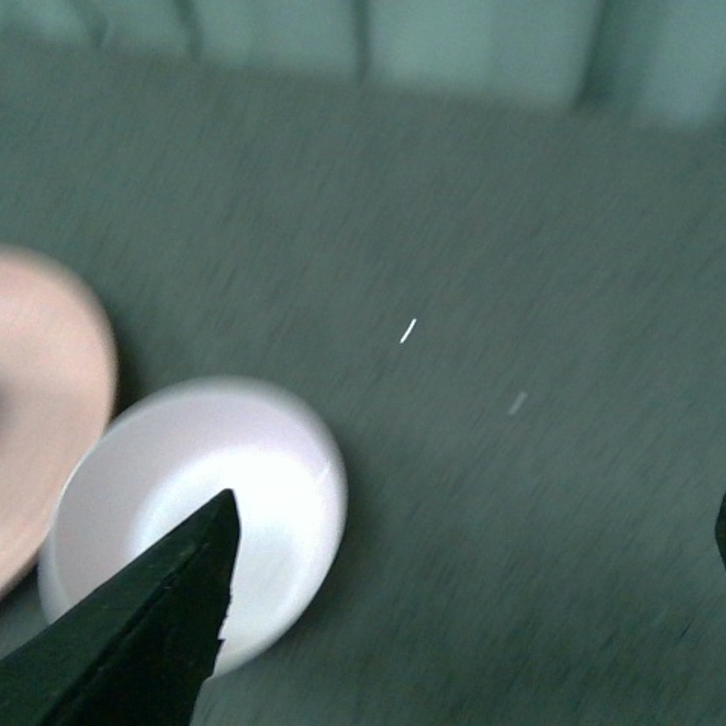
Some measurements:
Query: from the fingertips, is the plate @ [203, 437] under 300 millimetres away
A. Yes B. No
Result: A
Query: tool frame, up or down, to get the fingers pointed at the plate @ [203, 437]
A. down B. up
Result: A
